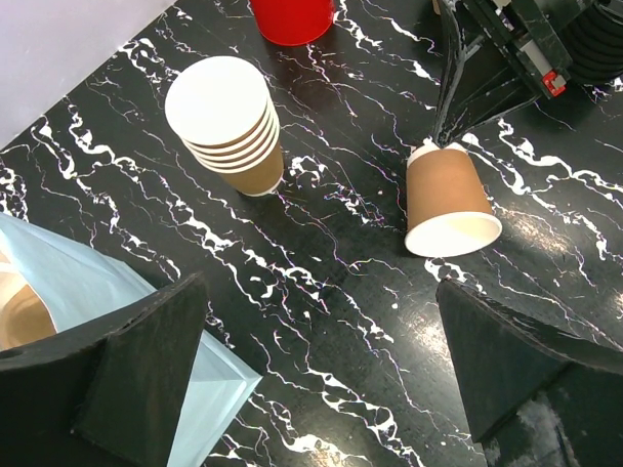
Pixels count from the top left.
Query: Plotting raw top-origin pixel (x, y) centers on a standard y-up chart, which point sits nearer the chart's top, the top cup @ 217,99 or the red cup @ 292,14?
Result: the top cup
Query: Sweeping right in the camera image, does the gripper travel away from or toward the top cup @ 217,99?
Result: away from
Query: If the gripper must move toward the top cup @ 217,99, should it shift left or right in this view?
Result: left
